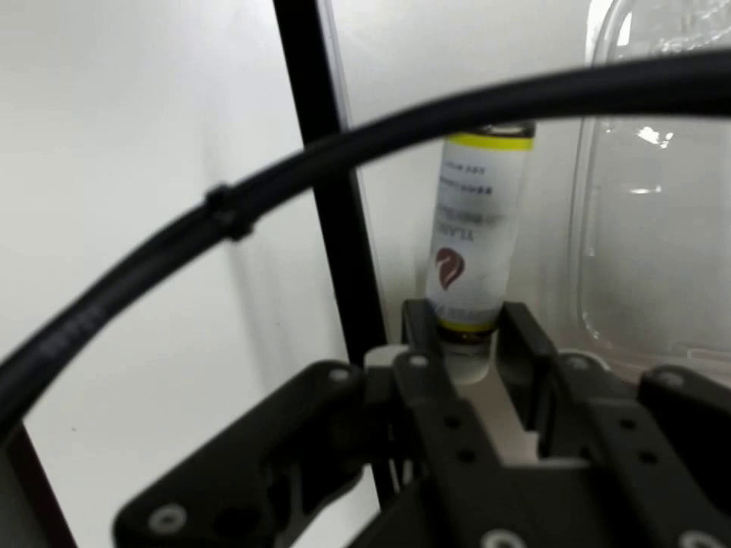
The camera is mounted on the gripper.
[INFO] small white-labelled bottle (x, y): (477, 220)
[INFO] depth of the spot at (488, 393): 250 mm
